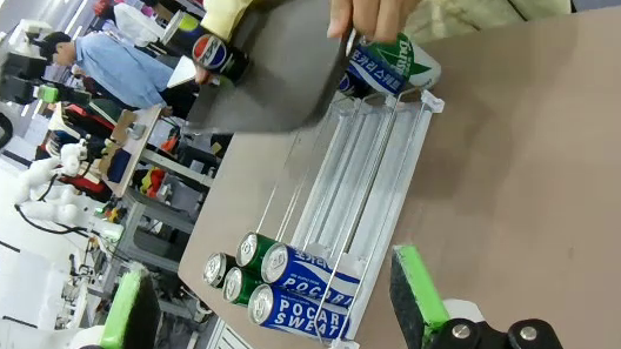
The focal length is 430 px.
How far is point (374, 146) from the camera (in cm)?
67.7
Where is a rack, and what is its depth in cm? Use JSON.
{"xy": [340, 190], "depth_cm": 69.6}
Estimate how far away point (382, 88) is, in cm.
68.7
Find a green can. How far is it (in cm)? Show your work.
Pixel: (253, 247)
Edges: (244, 268), (261, 235)
Span in the image = √((261 - 244)² + (268 - 235)²) = 37 px
Real span ≈ 5.2 cm
Distance from the camera = focal length · real span / span in the image = 430 · 5.2 / 37 = 60.4 cm
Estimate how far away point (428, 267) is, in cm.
50.1
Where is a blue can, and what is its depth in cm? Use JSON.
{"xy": [280, 310], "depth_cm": 48.9}
